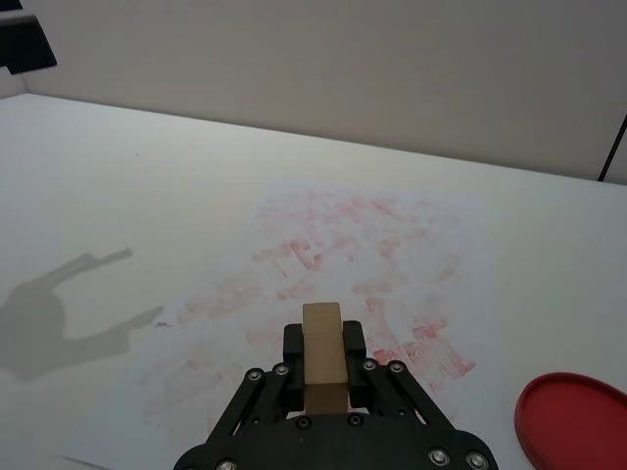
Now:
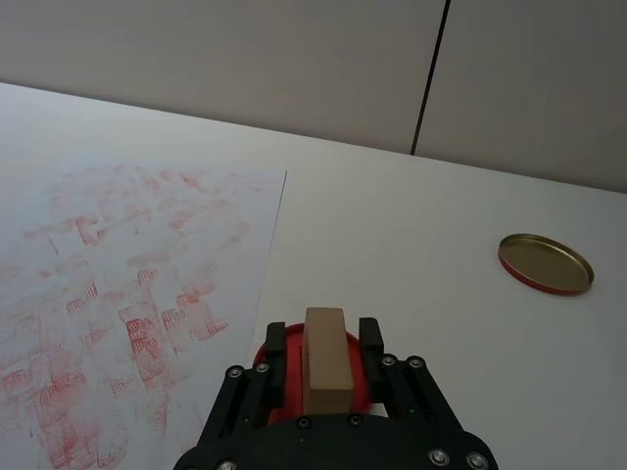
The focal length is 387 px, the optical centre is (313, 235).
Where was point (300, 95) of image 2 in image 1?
[481, 121]
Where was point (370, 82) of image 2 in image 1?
[568, 106]
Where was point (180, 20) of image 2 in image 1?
[363, 51]
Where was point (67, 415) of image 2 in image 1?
hidden
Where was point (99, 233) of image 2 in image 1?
[316, 258]
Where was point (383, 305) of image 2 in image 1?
out of view
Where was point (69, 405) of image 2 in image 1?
hidden
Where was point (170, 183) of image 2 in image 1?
[366, 210]
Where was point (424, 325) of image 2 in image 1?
out of view
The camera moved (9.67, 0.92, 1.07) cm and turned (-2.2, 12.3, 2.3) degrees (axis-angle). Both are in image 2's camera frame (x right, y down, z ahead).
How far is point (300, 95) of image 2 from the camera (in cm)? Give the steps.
Same point in image 1: (481, 121)
Lens distortion: small
Without the rotation = (481, 121) rotated by (2.2, -12.3, -2.3) degrees = (386, 108)
Shift in x = 386 − 300 = 86 px
Pixels from centre = 386 − 313 = 73 px
Depth = (focal length × move right − pixels from centre × move ahead) / shift = (387 × 9.67 − 73 × 1.07) / 86 = (3742.29 − 78.11) / 86 = 3664.18 / 86 = 42.6 cm
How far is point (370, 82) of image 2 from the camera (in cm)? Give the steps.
Same point in image 1: (568, 106)
Lens distortion: small
Without the rotation = (568, 106) rotated by (2.2, -12.3, -2.3) degrees = (460, 96)
Shift in x = 460 − 370 = 90 px
Pixels from centre = 460 − 313 = 147 px
Depth = (focal length × move right − pixels from centre × move ahead) / shift = (387 × 9.67 − 147 × 1.07) / 90 = (3742.29 − 157.29) / 90 = 3585 / 90 = 39.8 cm
